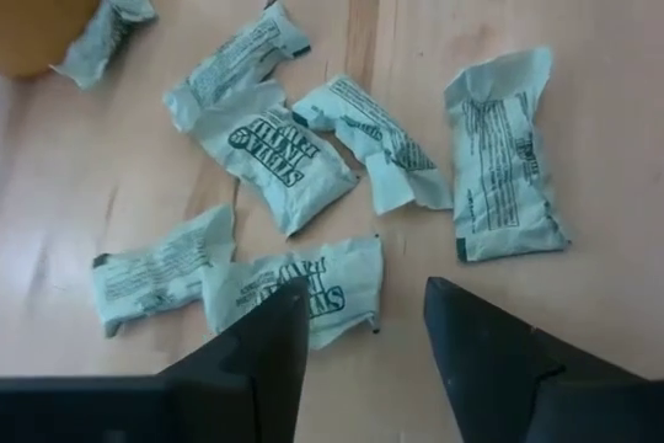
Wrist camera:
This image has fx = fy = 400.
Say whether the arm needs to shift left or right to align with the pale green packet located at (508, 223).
right
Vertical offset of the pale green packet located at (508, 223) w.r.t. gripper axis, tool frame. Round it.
up by 2 cm
